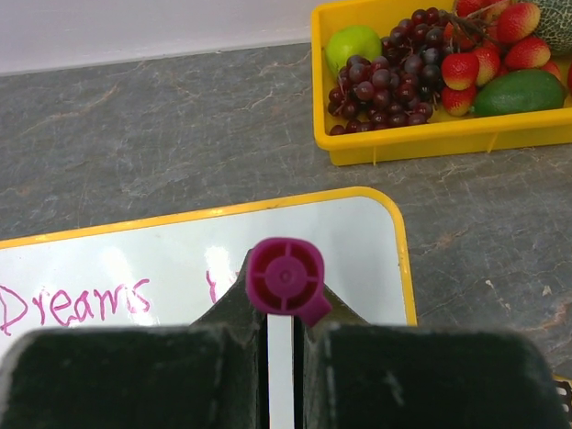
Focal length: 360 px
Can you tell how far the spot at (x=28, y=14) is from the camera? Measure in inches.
around 23.5 in
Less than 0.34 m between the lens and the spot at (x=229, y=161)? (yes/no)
no
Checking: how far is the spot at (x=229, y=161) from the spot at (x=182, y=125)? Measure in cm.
around 10.9 cm
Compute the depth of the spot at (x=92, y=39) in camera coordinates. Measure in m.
around 0.626 m
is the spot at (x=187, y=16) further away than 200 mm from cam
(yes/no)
yes
